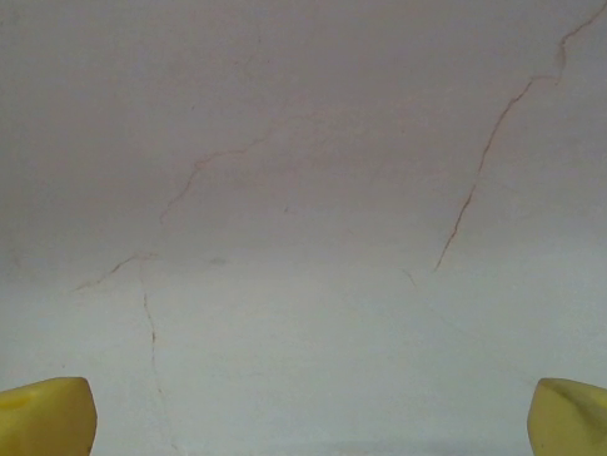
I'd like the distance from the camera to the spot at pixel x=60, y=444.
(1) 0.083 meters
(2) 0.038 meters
1
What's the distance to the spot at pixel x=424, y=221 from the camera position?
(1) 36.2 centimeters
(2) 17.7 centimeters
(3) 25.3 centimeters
2
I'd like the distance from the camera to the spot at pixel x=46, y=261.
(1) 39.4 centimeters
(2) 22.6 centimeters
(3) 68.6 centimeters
2
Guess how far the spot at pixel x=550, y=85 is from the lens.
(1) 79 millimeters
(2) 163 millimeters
2
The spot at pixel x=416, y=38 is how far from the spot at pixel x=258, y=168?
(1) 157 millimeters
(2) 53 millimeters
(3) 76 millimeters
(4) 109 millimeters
3
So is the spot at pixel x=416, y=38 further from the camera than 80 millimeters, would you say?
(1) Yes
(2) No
1
